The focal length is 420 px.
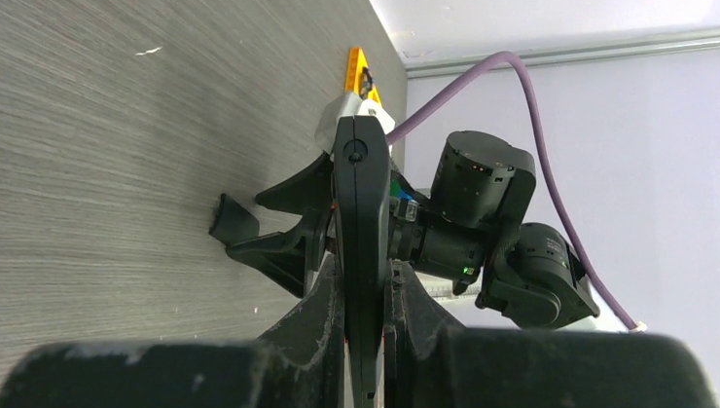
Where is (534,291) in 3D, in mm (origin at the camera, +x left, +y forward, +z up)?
(-126, 296, -63)

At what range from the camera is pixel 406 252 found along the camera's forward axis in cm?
32.5

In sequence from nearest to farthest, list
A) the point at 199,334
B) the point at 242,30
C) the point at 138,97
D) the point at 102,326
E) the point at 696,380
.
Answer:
the point at 696,380 → the point at 102,326 → the point at 138,97 → the point at 199,334 → the point at 242,30

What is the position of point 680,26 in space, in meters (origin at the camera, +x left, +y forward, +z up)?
(-0.625, 0.786, 0.346)

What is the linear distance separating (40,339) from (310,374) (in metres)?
0.256

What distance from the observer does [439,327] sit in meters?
0.082

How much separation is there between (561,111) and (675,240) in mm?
336

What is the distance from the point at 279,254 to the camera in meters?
0.336

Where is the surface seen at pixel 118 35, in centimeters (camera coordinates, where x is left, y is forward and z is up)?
(15.5, 27.8, 10.8)

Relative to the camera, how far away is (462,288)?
34.6cm

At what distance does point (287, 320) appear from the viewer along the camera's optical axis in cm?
8.8

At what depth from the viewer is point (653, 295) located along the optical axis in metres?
0.756

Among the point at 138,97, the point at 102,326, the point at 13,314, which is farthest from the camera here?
the point at 138,97

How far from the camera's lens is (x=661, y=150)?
0.797 meters

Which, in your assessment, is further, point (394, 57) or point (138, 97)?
point (394, 57)

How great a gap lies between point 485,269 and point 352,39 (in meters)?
0.468

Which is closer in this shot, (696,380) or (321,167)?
(696,380)

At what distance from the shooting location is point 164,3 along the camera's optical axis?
31.5 cm

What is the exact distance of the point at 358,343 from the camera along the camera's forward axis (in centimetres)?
11.3

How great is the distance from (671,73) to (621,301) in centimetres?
47.0

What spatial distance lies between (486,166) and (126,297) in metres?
0.251

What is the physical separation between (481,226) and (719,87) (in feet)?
2.663

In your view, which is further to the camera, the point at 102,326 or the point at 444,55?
the point at 444,55
